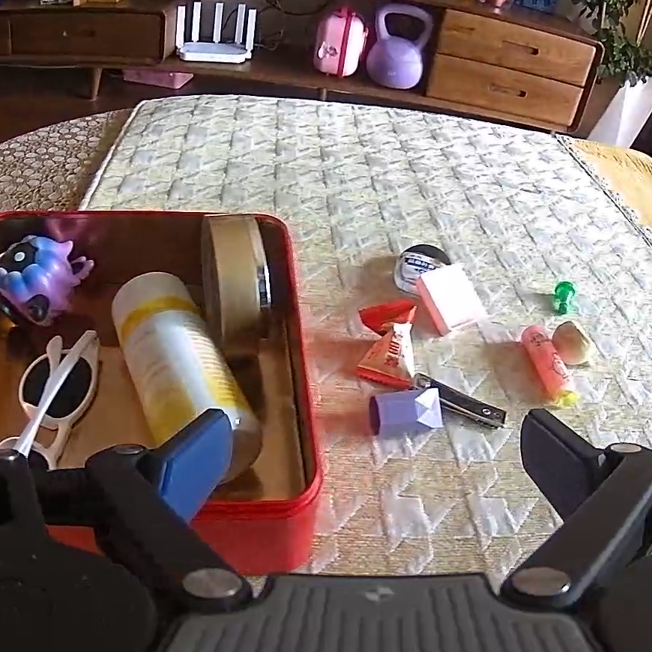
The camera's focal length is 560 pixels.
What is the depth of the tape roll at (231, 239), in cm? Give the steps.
Actual span: about 6.2 cm
Edges: (230, 215), (242, 344)
Span in the image = sqrt((242 - 230)^2 + (344 - 215)^2) = 130 px
Distance from the camera = focal length * actual span / span in the image = 560 * 6.2 / 130 = 26.7 cm
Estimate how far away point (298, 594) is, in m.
0.056
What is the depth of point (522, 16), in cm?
158.0
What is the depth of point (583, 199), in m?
0.555
